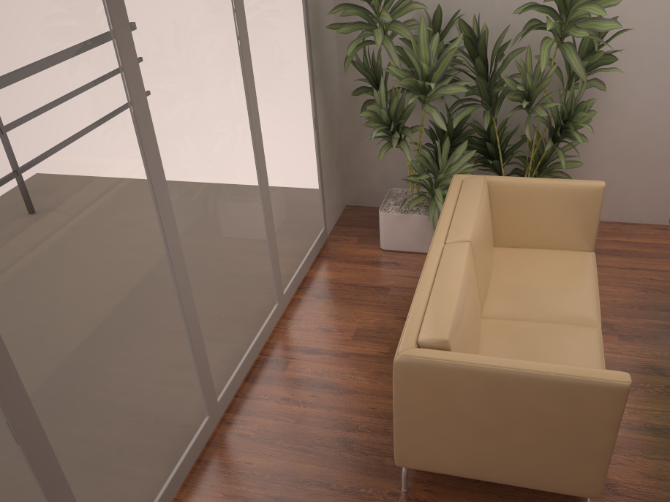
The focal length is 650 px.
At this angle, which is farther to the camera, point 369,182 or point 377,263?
point 369,182

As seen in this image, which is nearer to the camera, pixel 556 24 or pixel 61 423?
pixel 61 423

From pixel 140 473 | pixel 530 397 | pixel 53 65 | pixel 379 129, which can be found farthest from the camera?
pixel 379 129

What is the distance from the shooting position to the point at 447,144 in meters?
4.40

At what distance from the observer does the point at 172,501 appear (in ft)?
9.53

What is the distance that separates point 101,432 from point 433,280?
1.54 m

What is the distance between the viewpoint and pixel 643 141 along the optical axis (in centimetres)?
460

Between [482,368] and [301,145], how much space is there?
2323mm

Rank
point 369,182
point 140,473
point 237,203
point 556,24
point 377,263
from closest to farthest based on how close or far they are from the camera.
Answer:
point 140,473 < point 237,203 < point 556,24 < point 377,263 < point 369,182

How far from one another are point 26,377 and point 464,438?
1.65m

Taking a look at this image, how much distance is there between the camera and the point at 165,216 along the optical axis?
269 cm

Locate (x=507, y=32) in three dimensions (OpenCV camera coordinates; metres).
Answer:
(1.17, -1.47, 4.50)

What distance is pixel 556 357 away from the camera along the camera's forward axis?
2.97 m

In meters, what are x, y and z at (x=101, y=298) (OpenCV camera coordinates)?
(-0.84, 0.17, 2.31)

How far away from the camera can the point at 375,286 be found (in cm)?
438

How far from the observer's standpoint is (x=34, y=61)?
6.40 feet

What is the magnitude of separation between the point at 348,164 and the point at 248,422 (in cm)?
261

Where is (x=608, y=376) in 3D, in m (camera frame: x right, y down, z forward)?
(0.98, 0.45, 2.30)

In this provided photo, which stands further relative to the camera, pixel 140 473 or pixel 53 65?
pixel 140 473

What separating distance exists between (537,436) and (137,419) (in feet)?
5.26

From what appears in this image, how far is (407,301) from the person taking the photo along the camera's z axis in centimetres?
420

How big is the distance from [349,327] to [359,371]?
0.43 m

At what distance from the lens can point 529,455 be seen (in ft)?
8.33
